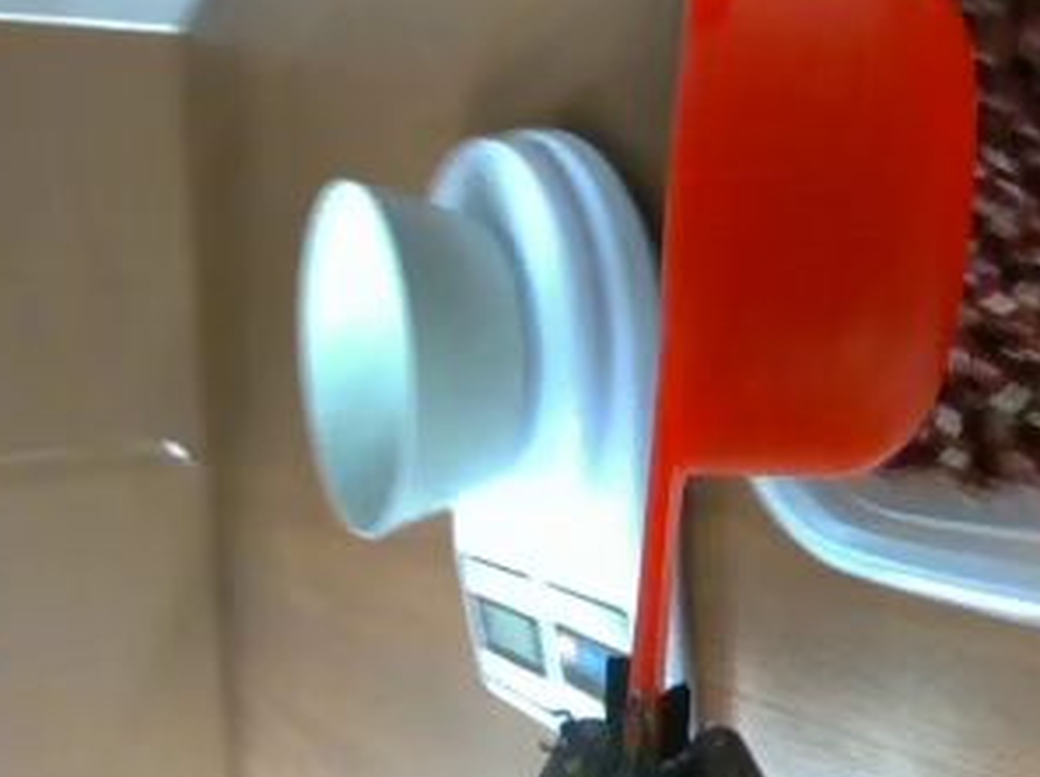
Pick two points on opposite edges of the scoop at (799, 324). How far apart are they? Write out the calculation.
True span ≈ 2.6 cm
Edge pixels: (664, 313), (947, 336)
Span in the image = √((947 - 664)² + (336 - 313)²) = 284 px
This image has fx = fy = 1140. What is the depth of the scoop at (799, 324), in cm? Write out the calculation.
Distance from the camera = focal length · true span / span in the image = 1140 · 2.6 / 284 = 10.4 cm
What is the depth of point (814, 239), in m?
0.099
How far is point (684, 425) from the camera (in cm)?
10.0
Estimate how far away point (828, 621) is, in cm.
31.2
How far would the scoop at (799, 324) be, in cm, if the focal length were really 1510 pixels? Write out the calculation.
Distance from the camera = focal length · true span / span in the image = 1510 · 2.6 / 284 = 13.8 cm
